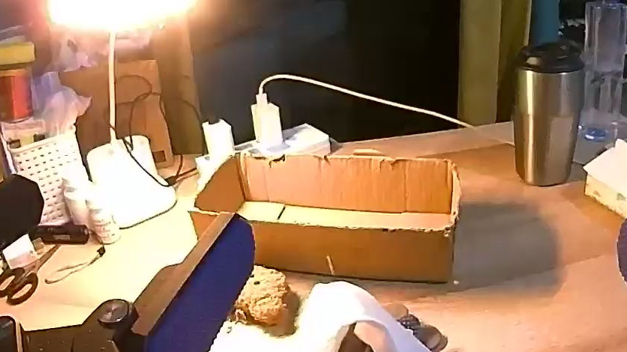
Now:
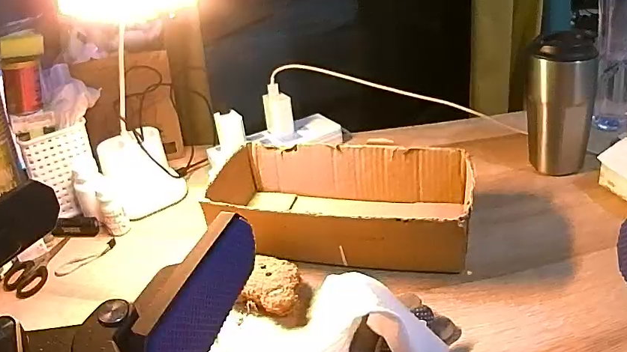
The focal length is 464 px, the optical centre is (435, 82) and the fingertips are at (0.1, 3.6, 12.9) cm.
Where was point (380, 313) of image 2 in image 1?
[367, 322]
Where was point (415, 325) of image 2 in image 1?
[401, 334]
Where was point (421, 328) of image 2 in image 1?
[407, 337]
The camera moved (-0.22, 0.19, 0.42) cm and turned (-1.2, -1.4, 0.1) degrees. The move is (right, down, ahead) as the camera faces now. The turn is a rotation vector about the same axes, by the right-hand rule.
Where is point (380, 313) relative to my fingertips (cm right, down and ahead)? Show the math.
In image 1: (367, 322)
Lens distortion: too large to triangulate
Depth by eye ≈ 26.1 cm
Right of the camera ≈ -3.4 cm
Down from the camera ≈ 14.4 cm
Offset = (right, down, depth) − fingertips = (-3.4, 14.4, 26.1) − (0.1, 3.6, 12.9) = (-3.5, 10.8, 13.2) cm
Is that point where the fingertips would close? no
